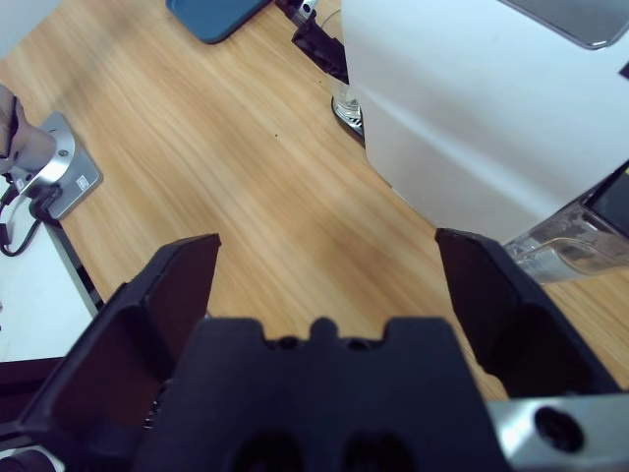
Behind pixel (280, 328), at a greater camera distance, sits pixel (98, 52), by 0.168 m.
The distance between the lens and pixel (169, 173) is 0.423 m.
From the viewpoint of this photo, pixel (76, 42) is 0.533 m away.
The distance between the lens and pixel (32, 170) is 0.423 m.
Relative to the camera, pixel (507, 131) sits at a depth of 0.164 m.
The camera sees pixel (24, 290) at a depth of 0.433 m.
